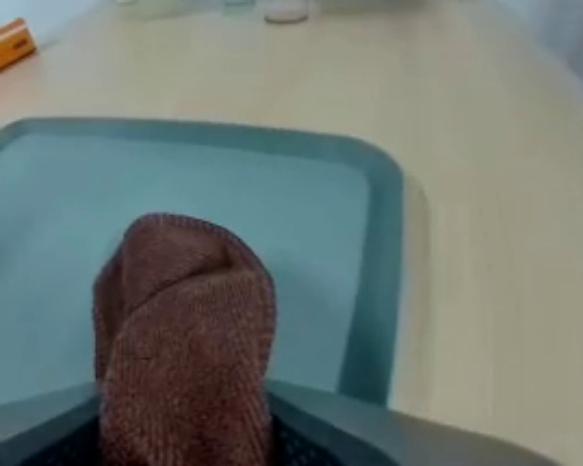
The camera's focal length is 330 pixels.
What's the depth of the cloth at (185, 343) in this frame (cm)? around 8 centimeters
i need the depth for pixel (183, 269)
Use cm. around 11 centimeters
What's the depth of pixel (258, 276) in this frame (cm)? around 10 centimeters
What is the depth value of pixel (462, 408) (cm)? around 12 centimeters
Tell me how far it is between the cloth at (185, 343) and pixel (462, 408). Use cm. around 11 centimeters
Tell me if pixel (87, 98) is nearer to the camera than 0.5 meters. yes
